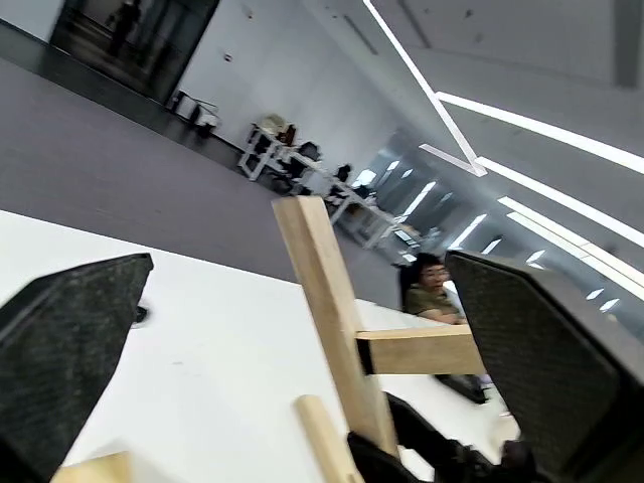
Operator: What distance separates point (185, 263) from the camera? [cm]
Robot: 49.6 cm.
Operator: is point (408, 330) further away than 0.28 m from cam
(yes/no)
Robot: No.
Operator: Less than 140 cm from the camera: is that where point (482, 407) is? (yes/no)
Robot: Yes.
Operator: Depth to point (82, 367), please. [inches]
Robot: 3.0 in.
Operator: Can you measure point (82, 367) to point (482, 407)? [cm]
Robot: 101.4 cm.
